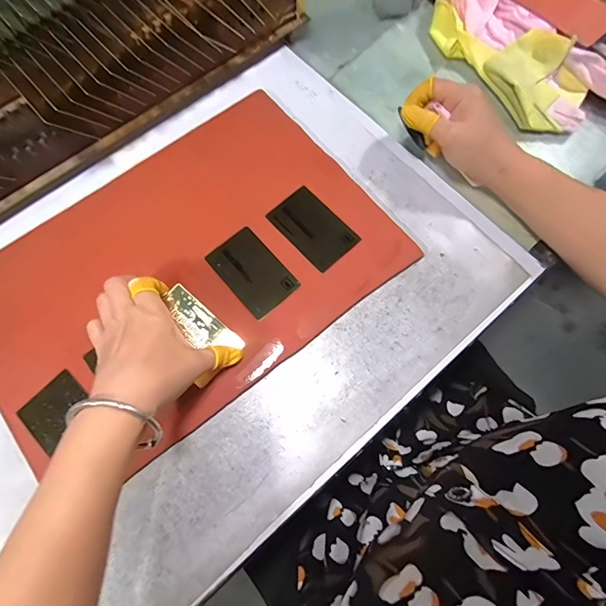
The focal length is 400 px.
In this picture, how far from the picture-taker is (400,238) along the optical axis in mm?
383

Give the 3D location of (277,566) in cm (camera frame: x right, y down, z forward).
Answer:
(-2.9, 29.3, 44.7)

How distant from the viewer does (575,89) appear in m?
0.447

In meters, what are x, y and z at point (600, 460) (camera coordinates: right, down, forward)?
(0.138, 0.073, 0.186)

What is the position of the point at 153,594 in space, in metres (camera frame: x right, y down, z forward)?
(-0.113, 0.221, 0.305)

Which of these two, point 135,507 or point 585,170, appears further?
point 585,170

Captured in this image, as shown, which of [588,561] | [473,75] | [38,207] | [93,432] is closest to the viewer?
[588,561]

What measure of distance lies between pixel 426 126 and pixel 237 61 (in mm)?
228

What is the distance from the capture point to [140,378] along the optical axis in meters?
0.265

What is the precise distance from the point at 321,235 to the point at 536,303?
1023 millimetres

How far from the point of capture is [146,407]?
0.260 metres

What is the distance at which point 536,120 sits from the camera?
420mm

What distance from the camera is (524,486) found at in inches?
8.12

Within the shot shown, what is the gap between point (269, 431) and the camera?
339 millimetres

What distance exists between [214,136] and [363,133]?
16.2 centimetres

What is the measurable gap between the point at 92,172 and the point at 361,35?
359 millimetres

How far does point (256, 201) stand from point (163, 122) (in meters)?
0.156

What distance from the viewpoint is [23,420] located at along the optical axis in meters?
0.338

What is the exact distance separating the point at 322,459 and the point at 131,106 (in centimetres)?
37.3

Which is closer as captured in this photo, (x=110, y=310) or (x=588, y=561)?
(x=588, y=561)

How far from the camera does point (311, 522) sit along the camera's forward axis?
17.53 inches

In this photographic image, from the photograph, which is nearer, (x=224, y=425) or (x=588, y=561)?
(x=588, y=561)

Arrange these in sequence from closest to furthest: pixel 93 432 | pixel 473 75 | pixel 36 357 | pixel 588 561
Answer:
pixel 588 561
pixel 93 432
pixel 36 357
pixel 473 75
